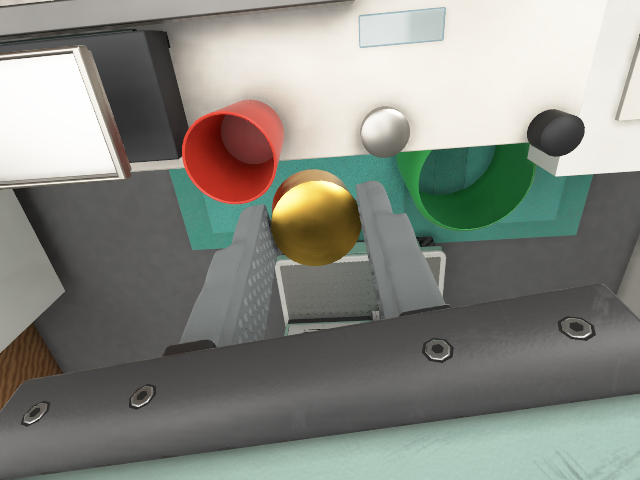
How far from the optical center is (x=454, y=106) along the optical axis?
33.3 centimetres

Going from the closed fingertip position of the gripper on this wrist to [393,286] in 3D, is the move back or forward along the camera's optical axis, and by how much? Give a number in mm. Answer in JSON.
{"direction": "back", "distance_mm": 62}

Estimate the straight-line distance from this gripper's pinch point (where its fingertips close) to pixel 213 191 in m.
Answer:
0.164

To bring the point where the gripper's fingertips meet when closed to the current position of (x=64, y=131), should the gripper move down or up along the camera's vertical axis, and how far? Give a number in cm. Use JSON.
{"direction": "up", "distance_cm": 6.3}

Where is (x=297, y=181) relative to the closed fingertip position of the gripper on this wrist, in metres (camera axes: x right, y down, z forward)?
(-0.007, -0.012, -0.009)

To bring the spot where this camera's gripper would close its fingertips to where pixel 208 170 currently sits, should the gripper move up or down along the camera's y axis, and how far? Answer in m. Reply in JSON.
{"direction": "up", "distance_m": 0.047}

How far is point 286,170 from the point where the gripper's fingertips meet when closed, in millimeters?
1117

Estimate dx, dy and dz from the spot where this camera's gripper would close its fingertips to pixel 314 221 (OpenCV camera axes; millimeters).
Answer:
(0, 3, -10)

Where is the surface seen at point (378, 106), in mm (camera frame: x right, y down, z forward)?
(53, -122, 335)

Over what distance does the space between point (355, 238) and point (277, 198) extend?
3.5 centimetres

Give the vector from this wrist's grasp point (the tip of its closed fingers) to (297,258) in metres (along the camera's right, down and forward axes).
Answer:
(-0.007, 0.018, -0.003)

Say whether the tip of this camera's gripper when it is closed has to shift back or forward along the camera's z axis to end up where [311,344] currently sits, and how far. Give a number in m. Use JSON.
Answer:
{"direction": "back", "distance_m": 0.088}

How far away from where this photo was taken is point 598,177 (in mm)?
1236

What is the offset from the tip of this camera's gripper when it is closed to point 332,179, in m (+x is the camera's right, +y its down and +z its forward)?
(0.007, -0.014, -0.006)

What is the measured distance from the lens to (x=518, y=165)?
103.4cm

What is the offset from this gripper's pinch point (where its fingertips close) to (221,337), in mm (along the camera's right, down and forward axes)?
(-22, 34, -62)

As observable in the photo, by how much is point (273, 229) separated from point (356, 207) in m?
0.034

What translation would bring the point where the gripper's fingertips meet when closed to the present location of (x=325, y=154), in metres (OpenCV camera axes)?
(0.007, -0.073, 0.206)

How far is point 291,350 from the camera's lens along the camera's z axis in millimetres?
65

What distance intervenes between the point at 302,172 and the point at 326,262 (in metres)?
0.039
